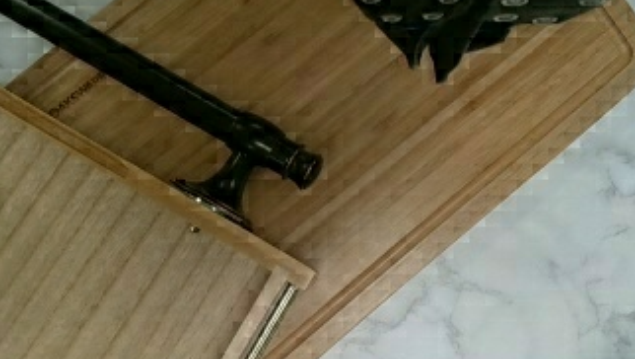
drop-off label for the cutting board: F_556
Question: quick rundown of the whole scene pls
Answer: A wooden drawer or box with a bar handle on its front sits over a wooden cutting board, which rests on a marble-look surface. A metal rail or rod shows along the side of the wooden piece. A dark, pointed shape with a pattern of holes or spots, probably the gripper, comes in from the top edge.

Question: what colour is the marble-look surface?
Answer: It's white with grey veining.

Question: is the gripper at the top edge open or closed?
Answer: looks closed or nearly so

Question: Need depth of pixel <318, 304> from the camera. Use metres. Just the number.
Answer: 0.418

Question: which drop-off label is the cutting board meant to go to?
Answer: F_556

